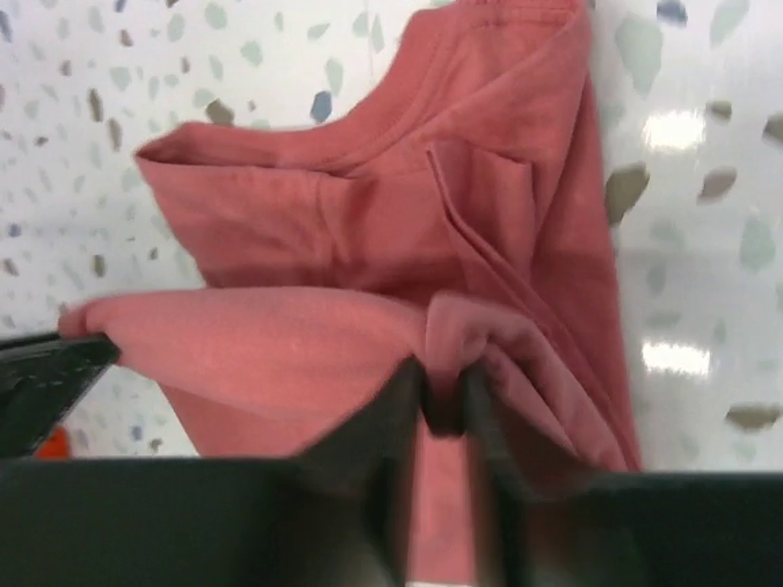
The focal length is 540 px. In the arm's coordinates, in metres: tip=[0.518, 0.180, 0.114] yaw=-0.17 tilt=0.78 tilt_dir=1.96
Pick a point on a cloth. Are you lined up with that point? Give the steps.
Cloth: pixel (429, 225)
Spot straight below the gripper: (521, 312)
Error right in the image: about -0.047 m
Error up in the image: about 0.031 m
Image right, in the arm's axes = (cos(yaw), sin(yaw)) = (cos(-0.17), sin(-0.17)) = (0.986, -0.169)
Image up, in the arm's axes = (-sin(yaw), cos(yaw)) = (0.169, 0.986)
Move = error right * image right + error up * image up = -0.047 * (0.986, -0.169) + 0.031 * (0.169, 0.986) = (-0.041, 0.039) m
New position = tip + move = (0.518, 0.180) + (-0.041, 0.039) = (0.477, 0.219) m
Length of the move = sqrt((-0.041)^2 + 0.039^2) = 0.057 m
Lined up (within 0.02 m)? 0.057 >= 0.02, so no
